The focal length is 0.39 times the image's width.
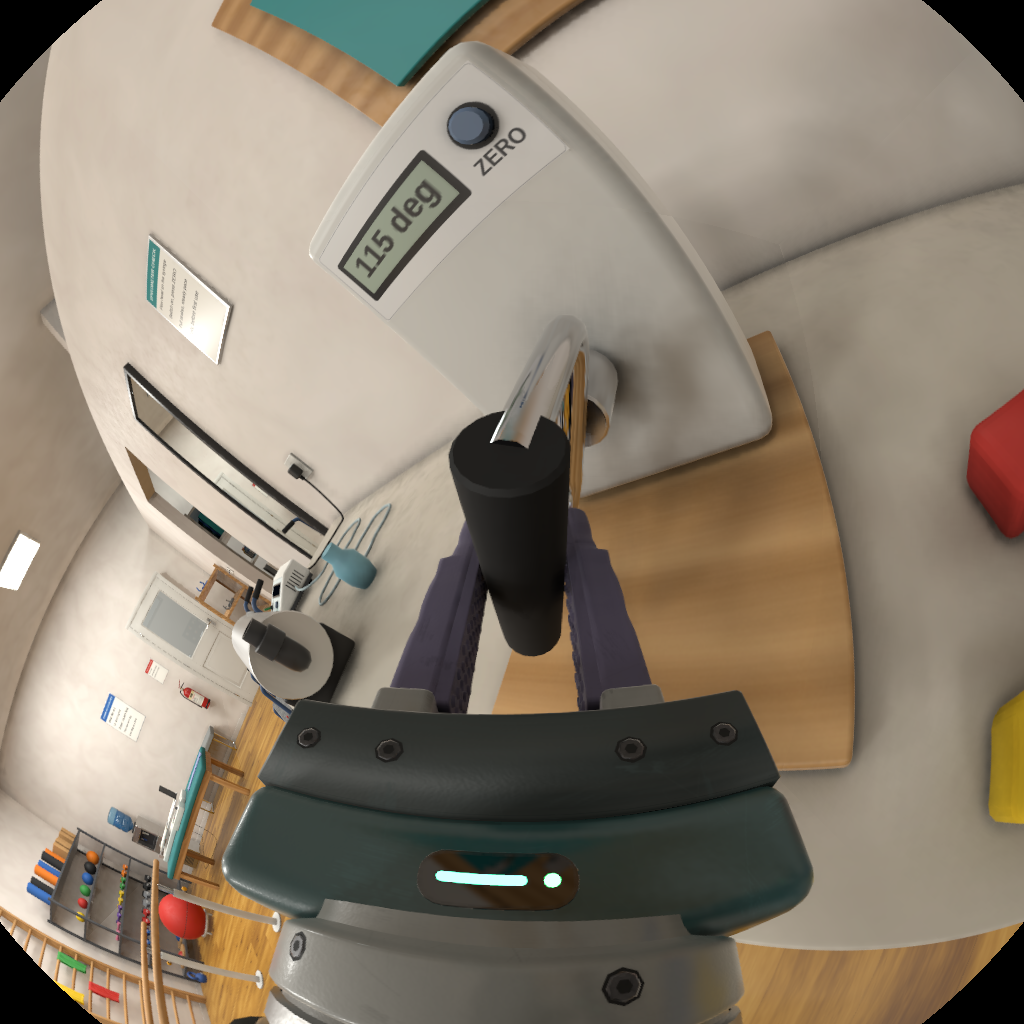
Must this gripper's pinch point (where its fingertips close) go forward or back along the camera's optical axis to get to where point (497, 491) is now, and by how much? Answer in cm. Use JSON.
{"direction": "back", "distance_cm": 8.7}

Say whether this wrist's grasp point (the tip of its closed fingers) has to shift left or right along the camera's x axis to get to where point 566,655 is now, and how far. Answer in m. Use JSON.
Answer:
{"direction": "right", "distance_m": 0.025}

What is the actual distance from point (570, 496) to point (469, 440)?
0.13m

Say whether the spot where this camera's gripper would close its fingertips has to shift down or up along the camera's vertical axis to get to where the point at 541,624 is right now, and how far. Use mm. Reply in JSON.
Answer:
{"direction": "down", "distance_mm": 34}

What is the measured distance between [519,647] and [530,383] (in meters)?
0.12

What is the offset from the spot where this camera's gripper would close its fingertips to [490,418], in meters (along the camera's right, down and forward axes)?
(-0.011, -0.030, -0.074)

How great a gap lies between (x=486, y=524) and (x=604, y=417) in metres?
0.10

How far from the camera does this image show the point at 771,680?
12.6 cm

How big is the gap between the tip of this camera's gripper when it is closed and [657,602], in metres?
0.08

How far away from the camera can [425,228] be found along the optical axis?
0.501 ft

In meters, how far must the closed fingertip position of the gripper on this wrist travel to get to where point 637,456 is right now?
0.11

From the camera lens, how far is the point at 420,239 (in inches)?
6.25

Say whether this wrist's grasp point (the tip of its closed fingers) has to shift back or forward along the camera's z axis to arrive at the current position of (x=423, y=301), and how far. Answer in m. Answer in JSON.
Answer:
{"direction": "forward", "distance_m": 0.022}

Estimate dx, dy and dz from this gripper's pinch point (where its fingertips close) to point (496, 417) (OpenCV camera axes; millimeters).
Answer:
(-10, -30, -74)

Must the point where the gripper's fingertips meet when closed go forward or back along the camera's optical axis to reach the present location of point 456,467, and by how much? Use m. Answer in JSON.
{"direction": "back", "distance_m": 0.083}

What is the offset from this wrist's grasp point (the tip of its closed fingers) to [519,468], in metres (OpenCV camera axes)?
(-0.004, -0.016, -0.085)

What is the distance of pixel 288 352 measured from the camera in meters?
0.66

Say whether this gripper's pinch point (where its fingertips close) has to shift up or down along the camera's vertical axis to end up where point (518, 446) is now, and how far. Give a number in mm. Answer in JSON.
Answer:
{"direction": "up", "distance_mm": 22}

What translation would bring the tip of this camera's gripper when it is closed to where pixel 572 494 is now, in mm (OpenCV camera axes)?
(26, -16, 41)

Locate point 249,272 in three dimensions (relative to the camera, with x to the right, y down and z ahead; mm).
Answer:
(-471, -430, 508)
